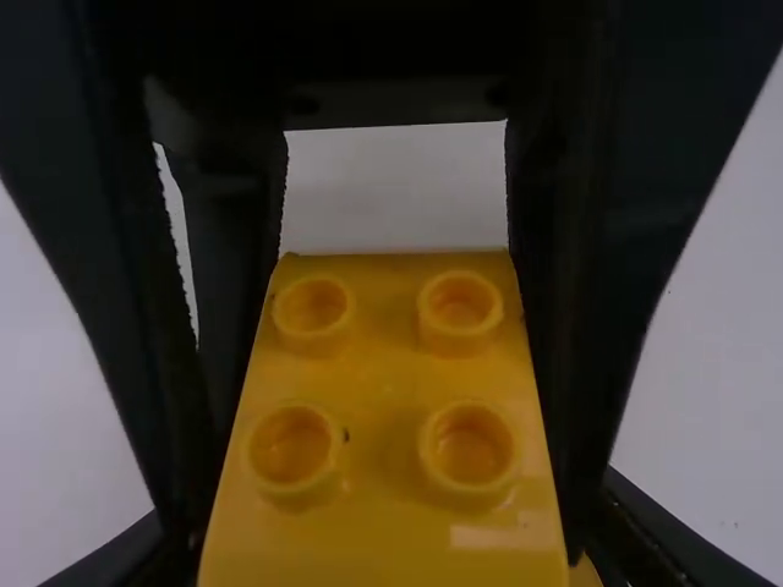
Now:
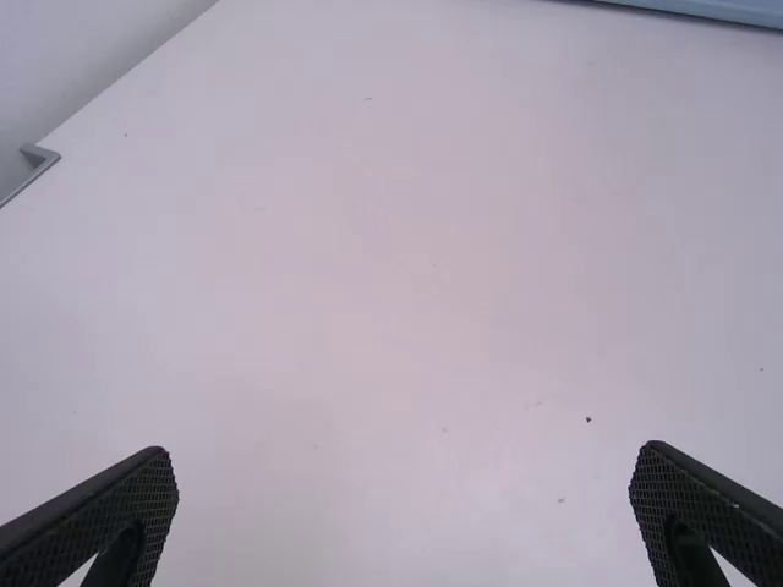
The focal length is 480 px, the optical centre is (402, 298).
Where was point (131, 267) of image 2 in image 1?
out of view
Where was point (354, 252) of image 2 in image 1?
out of view
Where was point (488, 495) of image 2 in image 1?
out of view
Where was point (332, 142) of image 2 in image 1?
out of view
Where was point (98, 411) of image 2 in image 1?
out of view
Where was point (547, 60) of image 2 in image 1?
out of view
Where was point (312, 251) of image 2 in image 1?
out of view
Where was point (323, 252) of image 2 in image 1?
out of view
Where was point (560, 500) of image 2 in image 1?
out of view
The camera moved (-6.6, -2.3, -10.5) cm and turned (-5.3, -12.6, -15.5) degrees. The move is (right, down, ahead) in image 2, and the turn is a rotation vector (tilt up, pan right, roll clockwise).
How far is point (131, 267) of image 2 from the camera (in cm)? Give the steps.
Match in image 1: out of view, so can't triangulate
Depth by eye ≈ 27.2 cm
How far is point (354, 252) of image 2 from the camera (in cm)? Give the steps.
Match in image 1: out of view, so can't triangulate
Depth by eye ≈ 26.9 cm
